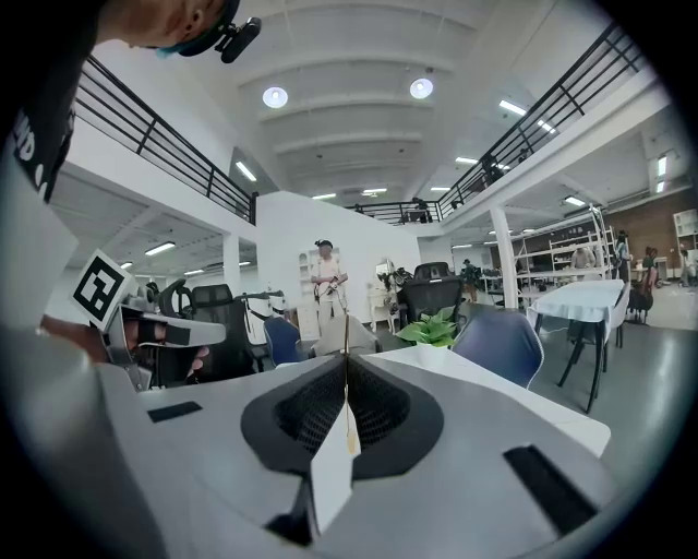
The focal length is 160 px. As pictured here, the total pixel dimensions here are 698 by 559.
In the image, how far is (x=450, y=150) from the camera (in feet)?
12.232

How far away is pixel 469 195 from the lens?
3709 millimetres

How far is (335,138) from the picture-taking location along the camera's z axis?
4472mm

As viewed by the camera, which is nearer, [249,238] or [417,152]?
[249,238]

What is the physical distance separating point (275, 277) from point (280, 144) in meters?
4.515

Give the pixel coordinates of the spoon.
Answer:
[352, 442]

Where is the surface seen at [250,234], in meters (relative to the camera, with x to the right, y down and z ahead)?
(-2.357, -1.005, 3.491)

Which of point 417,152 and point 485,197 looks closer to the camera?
point 485,197

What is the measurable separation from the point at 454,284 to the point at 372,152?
6075 mm

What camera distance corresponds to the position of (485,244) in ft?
17.430

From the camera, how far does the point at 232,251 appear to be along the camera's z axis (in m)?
2.859

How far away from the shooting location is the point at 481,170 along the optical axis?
121.48 inches

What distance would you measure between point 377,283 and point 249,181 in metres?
5.644

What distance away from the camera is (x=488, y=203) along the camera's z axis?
280.7cm

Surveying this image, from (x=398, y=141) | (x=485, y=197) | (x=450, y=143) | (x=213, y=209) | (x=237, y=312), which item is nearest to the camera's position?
(x=237, y=312)

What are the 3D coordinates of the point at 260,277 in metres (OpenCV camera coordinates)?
(-2.134, 0.030, 3.632)

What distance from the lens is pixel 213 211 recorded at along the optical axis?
2.283 metres

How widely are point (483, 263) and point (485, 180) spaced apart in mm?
3559
